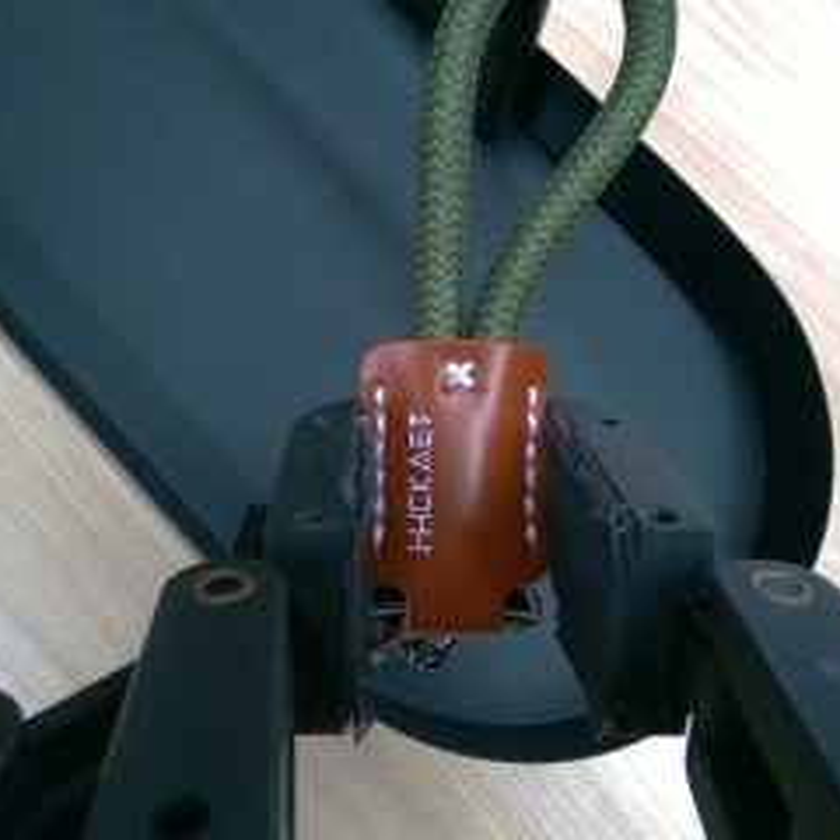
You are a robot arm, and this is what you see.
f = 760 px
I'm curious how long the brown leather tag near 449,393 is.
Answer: Roughly 3.2 centimeters.
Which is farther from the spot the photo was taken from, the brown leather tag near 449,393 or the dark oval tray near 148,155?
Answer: The dark oval tray lies farther out.
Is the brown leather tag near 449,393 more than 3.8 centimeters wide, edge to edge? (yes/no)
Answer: No.
